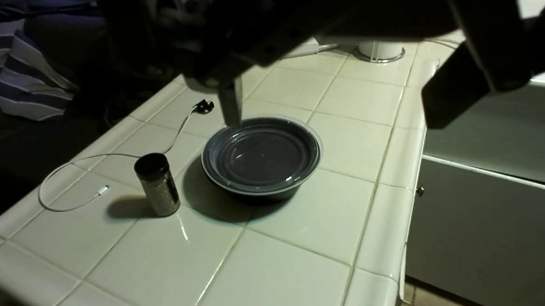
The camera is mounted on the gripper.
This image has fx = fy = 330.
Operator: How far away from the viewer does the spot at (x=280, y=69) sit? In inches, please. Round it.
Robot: 31 in.
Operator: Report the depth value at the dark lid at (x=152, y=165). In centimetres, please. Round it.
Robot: 42 cm.
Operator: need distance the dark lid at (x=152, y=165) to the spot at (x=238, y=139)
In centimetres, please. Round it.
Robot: 14 cm.
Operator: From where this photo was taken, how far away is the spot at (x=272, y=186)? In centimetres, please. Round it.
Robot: 43 cm.
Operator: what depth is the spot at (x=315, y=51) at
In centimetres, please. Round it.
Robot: 85 cm.
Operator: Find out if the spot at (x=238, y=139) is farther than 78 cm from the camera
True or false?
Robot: False.
